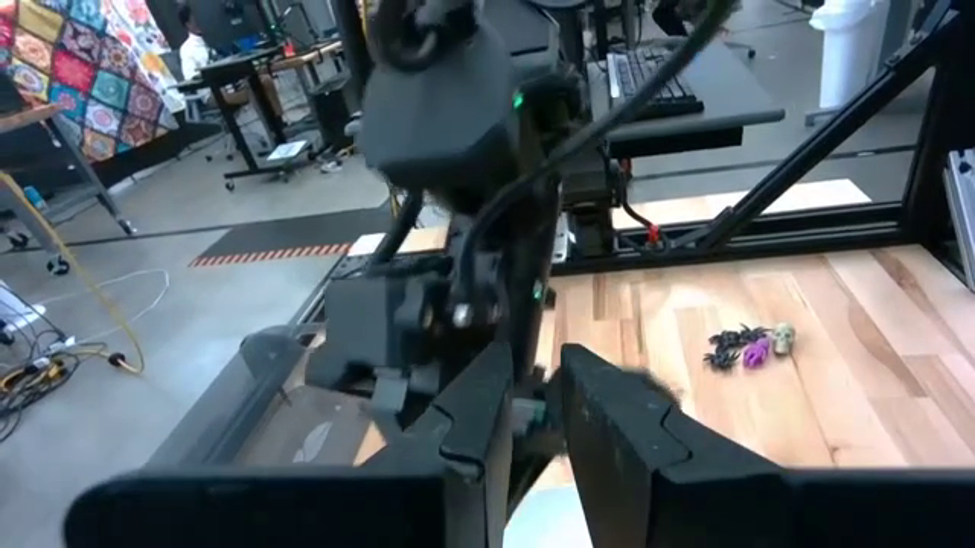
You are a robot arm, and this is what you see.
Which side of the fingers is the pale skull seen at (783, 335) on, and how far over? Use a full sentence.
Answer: The side-to-side move that centers the gripper on the pale skull seen at (783, 335) is 262 mm to the right.
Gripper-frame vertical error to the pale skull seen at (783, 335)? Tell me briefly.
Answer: It's 151 mm down.
